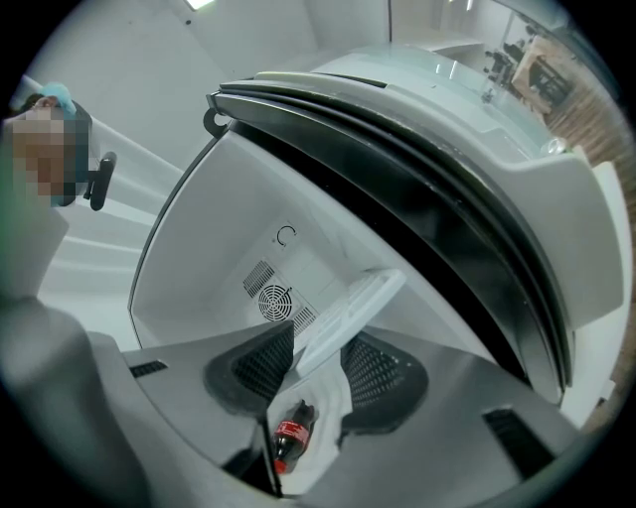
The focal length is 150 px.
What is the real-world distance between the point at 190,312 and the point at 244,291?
151 millimetres

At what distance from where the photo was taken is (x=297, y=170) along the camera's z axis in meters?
0.106

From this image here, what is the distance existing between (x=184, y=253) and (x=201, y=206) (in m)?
0.091

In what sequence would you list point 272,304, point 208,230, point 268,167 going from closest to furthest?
point 268,167 < point 208,230 < point 272,304

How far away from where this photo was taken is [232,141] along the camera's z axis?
0.460 ft

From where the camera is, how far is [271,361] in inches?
3.04

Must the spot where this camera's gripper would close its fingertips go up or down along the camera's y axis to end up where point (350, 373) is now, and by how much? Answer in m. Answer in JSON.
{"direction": "down", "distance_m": 0.041}

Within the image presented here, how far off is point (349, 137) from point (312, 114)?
27 mm

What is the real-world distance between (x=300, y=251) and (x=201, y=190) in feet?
0.685

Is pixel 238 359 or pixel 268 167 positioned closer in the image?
pixel 238 359

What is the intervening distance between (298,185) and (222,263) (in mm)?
285

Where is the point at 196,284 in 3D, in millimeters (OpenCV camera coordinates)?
(-266, 72, 267)

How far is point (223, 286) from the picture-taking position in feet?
1.119

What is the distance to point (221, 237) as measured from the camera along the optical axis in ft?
0.821

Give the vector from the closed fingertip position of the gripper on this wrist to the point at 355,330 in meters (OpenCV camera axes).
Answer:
(0.028, -0.005, -0.025)

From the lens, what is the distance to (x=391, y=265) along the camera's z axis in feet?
0.282

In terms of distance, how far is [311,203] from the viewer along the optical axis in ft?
0.352

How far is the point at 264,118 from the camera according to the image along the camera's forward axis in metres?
0.081

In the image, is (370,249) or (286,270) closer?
(370,249)

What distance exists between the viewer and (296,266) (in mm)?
311

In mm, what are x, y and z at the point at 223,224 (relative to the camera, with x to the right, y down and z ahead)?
(-169, -46, 235)

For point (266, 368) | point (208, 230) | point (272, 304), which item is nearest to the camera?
point (266, 368)

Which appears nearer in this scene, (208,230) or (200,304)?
(208,230)

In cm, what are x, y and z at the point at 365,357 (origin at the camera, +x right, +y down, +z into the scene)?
(2.7, 6.4, 7.6)

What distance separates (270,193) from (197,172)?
136 millimetres

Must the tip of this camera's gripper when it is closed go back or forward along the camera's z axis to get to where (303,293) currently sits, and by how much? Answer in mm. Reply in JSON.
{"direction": "forward", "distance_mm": 193}

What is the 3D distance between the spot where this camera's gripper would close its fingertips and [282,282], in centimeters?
21.8
